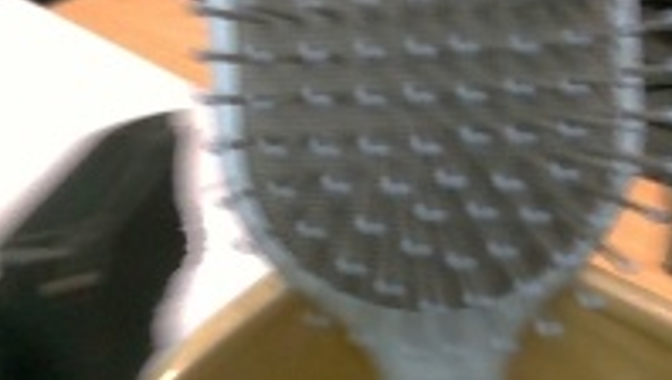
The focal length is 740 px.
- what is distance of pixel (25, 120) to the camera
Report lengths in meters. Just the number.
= 0.38
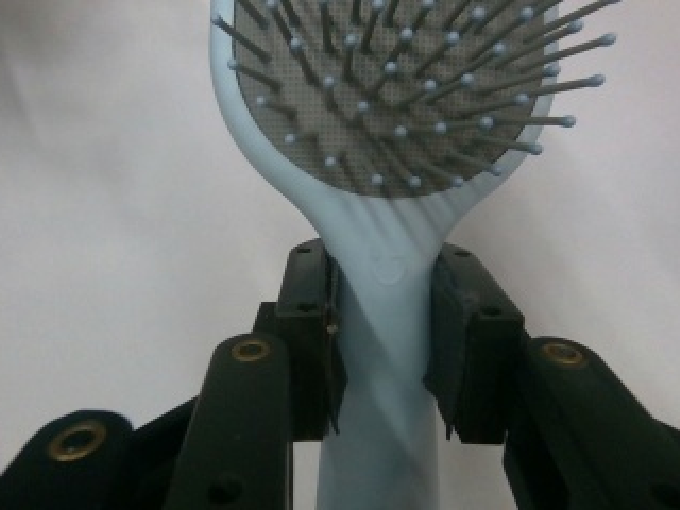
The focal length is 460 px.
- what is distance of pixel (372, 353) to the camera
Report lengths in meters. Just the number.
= 0.08
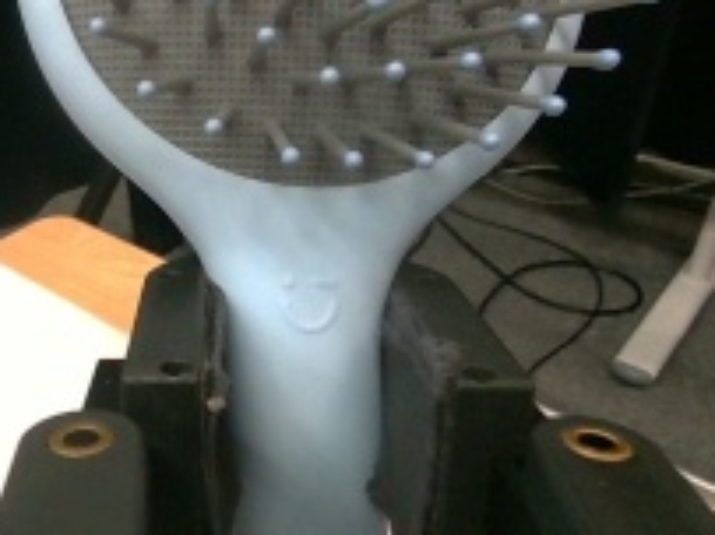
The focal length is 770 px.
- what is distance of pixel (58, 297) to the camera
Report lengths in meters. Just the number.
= 0.49
